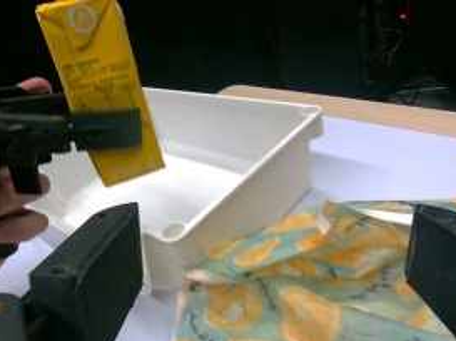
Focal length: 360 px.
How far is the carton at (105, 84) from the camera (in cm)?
19.9
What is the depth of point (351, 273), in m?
0.255
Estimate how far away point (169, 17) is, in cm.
138.4
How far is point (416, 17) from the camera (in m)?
1.810
